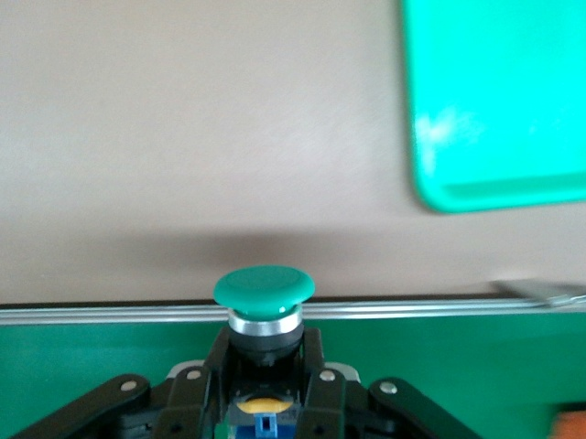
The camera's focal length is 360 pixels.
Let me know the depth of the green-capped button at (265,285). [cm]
Approx. 14.3cm.
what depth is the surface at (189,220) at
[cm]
Approx. 28.5cm.
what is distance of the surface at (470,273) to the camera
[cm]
Approx. 28.3cm.
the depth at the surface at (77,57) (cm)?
Approx. 27.6cm.
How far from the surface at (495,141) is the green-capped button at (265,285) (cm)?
Approx. 23.0cm.
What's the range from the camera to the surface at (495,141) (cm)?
Approx. 27.3cm.
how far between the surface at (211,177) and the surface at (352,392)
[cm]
Approx. 20.9cm.
